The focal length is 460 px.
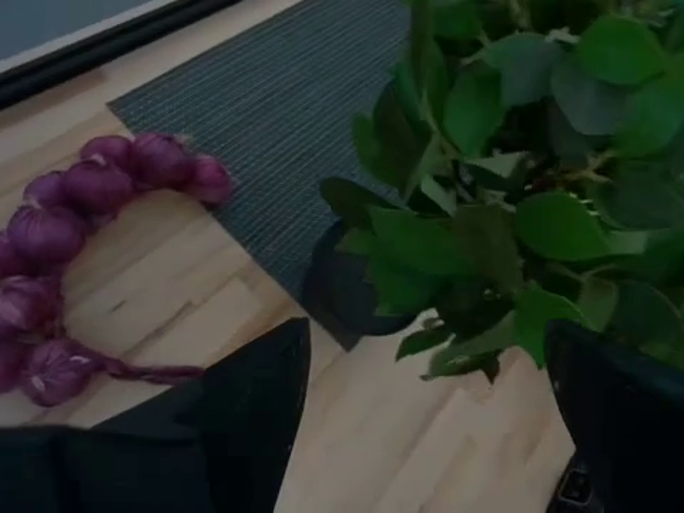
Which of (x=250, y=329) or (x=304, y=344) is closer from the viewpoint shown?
(x=304, y=344)

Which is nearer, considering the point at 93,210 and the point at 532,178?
the point at 532,178

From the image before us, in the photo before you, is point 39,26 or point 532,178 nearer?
point 532,178

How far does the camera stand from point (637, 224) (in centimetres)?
14.4

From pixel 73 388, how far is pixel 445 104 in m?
0.345

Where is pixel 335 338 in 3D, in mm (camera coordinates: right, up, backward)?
(-6, -90, -509)

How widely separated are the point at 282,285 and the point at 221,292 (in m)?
0.063

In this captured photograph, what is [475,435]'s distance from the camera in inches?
21.50

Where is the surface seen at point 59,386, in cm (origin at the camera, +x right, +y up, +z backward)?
(-20.4, -9.5, -35.5)

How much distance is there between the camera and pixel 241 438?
0.069 meters

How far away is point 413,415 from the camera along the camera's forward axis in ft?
1.708

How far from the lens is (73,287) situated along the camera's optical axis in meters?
0.432

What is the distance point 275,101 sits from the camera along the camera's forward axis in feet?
1.816

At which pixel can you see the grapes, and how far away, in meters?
[46,231], 0.366 meters

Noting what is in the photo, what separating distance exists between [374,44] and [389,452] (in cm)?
52.2

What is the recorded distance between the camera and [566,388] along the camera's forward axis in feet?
0.296

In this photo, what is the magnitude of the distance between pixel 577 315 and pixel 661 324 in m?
0.043

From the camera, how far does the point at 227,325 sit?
47.1 cm
